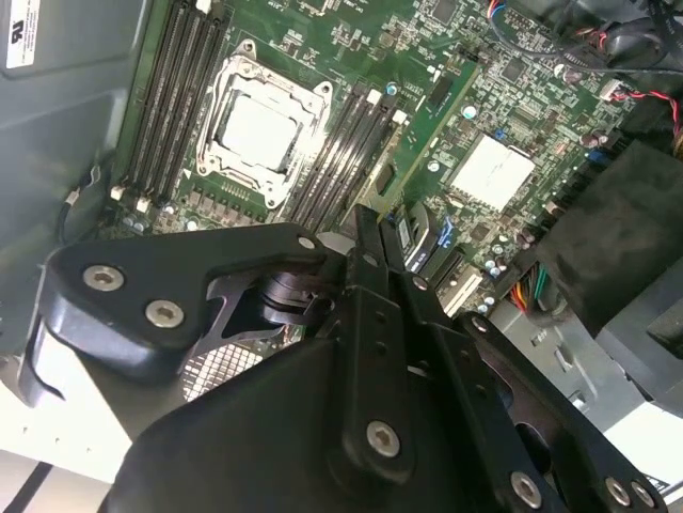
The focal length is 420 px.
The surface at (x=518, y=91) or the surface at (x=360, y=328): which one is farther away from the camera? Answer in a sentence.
It's the surface at (x=518, y=91).
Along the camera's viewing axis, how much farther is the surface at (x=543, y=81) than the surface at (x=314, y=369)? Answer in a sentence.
It's 19.2 cm farther away.
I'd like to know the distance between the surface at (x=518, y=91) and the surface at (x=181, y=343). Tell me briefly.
Best guess: 28.0 cm.
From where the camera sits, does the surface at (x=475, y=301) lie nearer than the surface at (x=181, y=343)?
no
